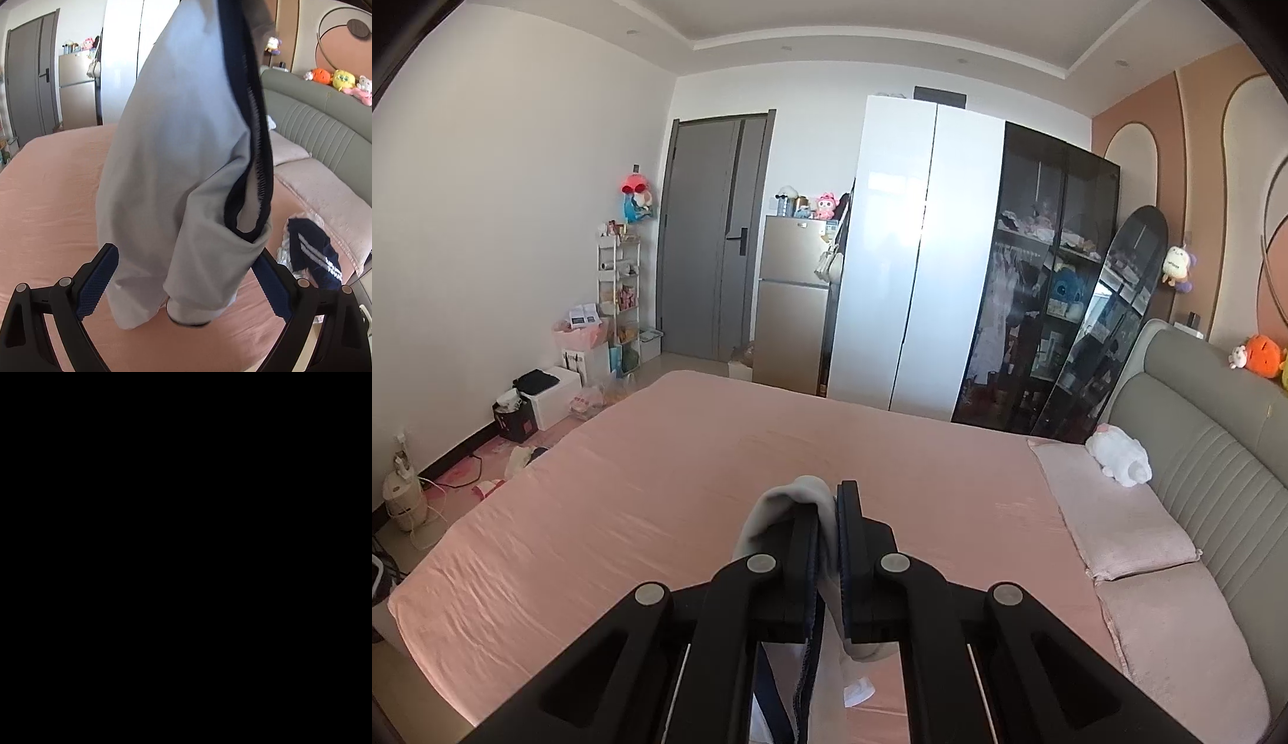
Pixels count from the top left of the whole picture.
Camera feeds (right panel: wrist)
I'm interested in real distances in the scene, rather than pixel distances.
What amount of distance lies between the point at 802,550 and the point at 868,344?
2.015 metres

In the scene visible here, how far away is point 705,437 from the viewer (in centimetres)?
104.0

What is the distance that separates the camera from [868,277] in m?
1.940

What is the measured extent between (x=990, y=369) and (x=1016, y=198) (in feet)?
3.361

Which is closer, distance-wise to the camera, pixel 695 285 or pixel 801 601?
pixel 801 601

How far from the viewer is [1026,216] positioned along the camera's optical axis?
171.0 centimetres

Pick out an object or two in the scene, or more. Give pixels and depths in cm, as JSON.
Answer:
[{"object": "wardrobe", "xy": [909, 264], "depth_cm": 186.9}]

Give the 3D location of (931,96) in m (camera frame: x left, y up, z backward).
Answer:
(-0.549, 1.556, -1.551)

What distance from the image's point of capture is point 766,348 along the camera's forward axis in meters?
2.285

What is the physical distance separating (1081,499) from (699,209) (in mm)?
2899

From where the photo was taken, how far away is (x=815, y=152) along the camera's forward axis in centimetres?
213.6

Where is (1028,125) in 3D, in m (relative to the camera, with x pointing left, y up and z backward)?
(-1.303, 1.683, -1.765)

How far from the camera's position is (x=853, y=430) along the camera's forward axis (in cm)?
120.0

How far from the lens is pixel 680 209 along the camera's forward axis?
2.519 m

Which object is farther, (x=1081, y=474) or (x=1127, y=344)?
(x=1127, y=344)

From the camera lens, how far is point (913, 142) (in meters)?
1.641

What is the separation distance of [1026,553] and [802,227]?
6.236ft

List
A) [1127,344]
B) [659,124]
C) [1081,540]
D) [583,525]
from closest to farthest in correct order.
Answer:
1. [583,525]
2. [1081,540]
3. [1127,344]
4. [659,124]
